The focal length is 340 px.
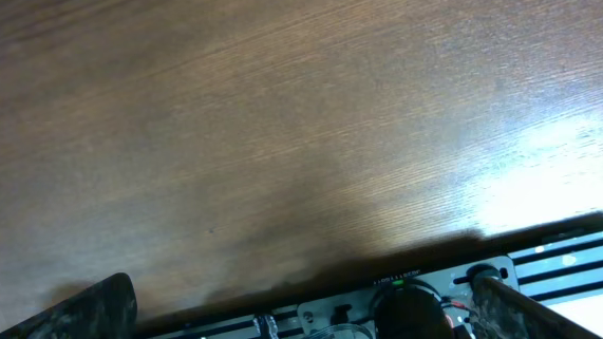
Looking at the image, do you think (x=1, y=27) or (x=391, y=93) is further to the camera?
(x=1, y=27)

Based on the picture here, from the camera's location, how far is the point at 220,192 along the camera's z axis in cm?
34.6

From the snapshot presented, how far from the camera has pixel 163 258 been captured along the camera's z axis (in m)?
0.37

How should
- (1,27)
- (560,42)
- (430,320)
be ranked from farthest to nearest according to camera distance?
1. (1,27)
2. (560,42)
3. (430,320)

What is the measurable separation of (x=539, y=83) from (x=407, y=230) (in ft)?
0.56

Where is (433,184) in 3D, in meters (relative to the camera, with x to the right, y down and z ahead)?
(0.123, 0.014, 0.319)

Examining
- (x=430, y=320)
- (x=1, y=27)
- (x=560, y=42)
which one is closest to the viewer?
(x=430, y=320)

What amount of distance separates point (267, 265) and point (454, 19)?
288mm

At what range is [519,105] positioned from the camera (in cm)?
29.7

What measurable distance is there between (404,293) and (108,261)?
31.6 centimetres

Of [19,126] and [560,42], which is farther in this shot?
[19,126]

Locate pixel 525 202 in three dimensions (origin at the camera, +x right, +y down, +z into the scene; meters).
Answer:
(0.206, 0.030, 0.313)

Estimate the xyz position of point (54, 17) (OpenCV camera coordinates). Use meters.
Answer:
(-0.239, -0.147, 0.331)

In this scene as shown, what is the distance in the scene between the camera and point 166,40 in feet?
1.06

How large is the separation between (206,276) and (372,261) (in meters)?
0.18

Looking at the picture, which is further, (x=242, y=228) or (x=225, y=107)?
(x=242, y=228)

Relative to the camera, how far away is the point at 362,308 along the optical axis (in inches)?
12.76

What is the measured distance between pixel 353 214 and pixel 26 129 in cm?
35.0

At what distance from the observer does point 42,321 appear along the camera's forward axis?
0.07 metres

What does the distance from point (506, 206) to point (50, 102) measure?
0.46 m

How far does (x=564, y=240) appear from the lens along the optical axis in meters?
0.29

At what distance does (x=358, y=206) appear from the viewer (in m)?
0.33

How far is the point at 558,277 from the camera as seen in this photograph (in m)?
0.30
